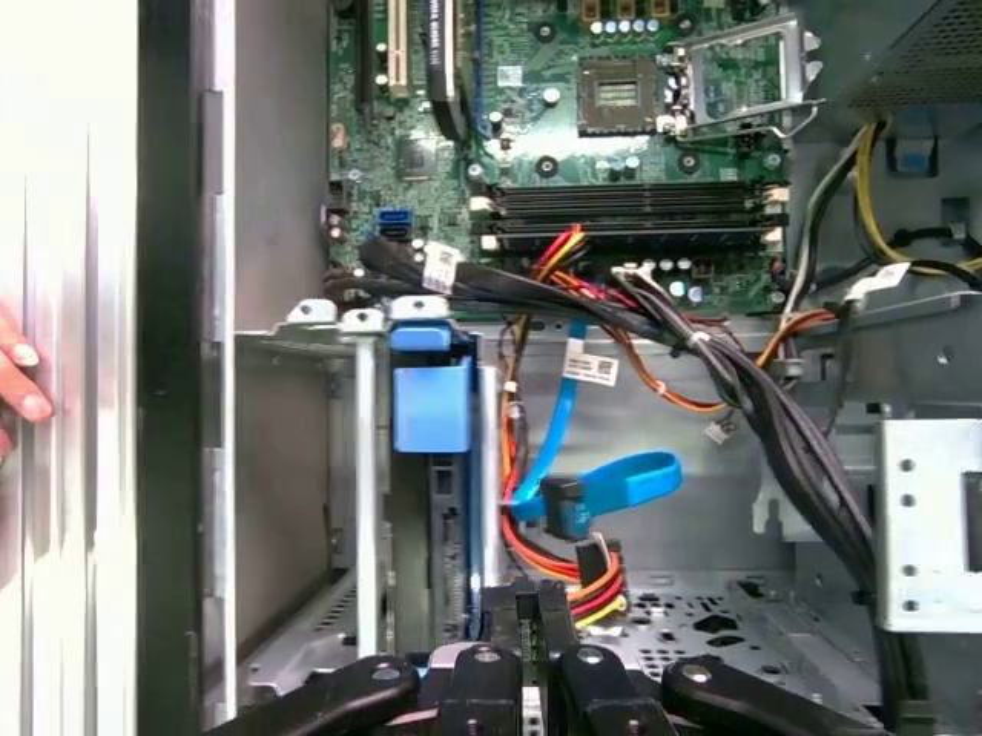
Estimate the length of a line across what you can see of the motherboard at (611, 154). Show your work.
Actual size: about 24.4 cm
Endpoints: (328, 151), (784, 157)
Apparent size = sqrt((784 - 328)^2 + (157 - 151)^2) = 456 px
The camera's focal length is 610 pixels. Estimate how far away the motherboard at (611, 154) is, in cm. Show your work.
Distance from the camera = focal length * actual size / apparent size = 610 * 24.4 / 456 = 32.6 cm
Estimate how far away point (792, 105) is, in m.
0.296
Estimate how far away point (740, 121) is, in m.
0.314
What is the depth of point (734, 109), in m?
0.310
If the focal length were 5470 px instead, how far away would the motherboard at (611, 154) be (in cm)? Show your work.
Distance from the camera = focal length * actual size / apparent size = 5470 * 24.4 / 456 = 292.7 cm
